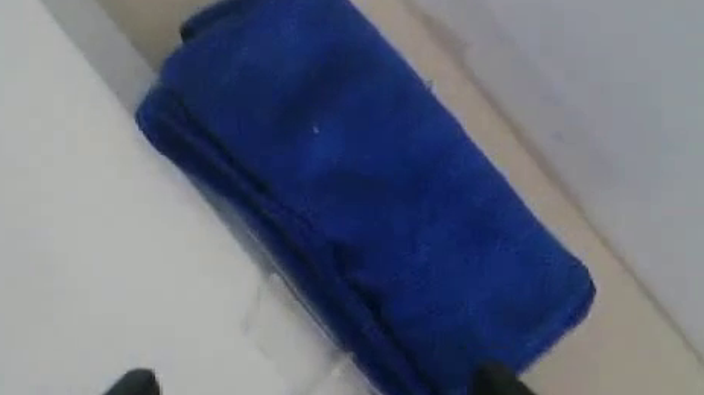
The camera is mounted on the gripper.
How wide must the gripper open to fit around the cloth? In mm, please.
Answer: ~70 mm
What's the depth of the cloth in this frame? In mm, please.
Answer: ~215 mm
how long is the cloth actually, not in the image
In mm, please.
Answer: ~143 mm
